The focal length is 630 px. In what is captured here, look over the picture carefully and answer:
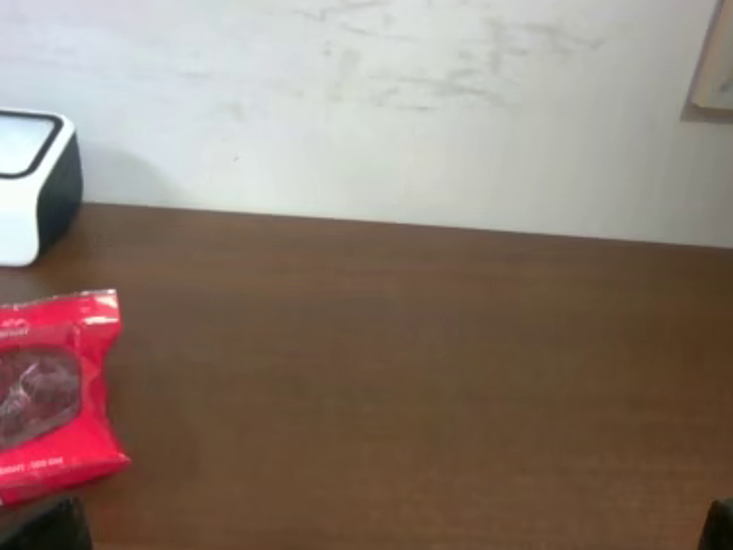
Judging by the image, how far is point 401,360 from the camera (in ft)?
1.396

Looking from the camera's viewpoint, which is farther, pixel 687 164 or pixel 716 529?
pixel 687 164

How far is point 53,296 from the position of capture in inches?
18.33

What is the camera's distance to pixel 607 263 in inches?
23.60

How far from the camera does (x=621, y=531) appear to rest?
1.003ft

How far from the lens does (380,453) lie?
34.4 centimetres

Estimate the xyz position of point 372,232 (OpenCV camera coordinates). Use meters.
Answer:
(0.007, -0.041, 0.618)

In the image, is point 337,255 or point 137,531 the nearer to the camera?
point 137,531

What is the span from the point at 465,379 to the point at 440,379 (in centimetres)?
1.7

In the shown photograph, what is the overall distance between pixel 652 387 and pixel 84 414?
0.351 meters

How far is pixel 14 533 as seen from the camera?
7.8 cm

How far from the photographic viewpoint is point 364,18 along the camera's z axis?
0.562 metres

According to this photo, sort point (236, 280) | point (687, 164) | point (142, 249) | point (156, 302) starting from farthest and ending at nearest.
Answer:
point (687, 164), point (142, 249), point (236, 280), point (156, 302)

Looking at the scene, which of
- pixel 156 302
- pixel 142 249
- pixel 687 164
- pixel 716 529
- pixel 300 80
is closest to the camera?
pixel 716 529

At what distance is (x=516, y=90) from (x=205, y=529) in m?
0.471

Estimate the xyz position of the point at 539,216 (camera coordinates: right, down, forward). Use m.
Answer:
(0.180, -0.060, 0.650)

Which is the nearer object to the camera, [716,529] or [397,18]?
[716,529]

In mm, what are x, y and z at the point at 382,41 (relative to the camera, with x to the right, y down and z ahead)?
(15, -208, 570)

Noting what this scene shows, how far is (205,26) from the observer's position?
0.561m

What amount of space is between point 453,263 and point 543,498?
279 mm

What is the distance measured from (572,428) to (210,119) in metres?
0.423

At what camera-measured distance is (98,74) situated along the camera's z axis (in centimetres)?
57.8

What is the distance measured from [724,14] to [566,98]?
154 millimetres
